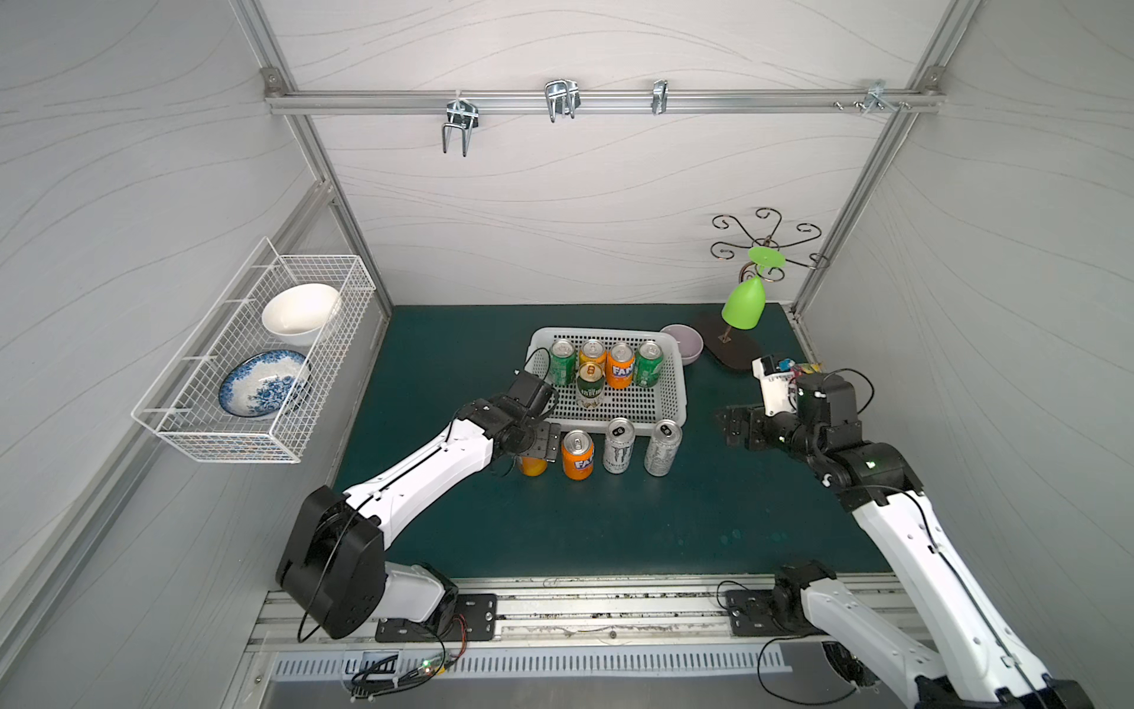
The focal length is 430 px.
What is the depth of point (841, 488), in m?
0.50
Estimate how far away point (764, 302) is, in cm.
95.8
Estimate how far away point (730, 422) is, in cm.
67.0
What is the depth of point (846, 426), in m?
0.54
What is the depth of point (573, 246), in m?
1.14
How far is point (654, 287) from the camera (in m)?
1.25
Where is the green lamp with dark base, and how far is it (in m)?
(731, 341), 1.154 m
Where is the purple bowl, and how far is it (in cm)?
(690, 341), 112.1 cm
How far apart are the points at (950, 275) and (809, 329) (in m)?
0.49
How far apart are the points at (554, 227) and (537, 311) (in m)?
0.26
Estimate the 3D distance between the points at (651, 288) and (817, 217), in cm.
44.6
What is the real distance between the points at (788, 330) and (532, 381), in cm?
87.3
